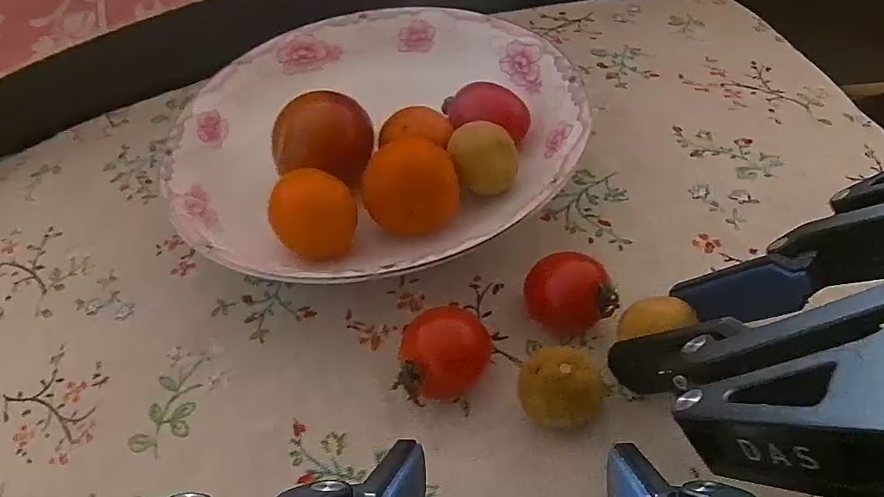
Who is nearer to the camera, the white floral bowl or the small brown-green round fruit at (x=480, y=148)? The small brown-green round fruit.
Can the hand, opened 1 centimetre, get around the small brown-green round fruit at (x=480, y=148)? Nope.
Camera distance of the large reddish fruit at (x=490, y=102) in centimetres? A rough figure will do. Spell it out. Twenty-five centimetres.
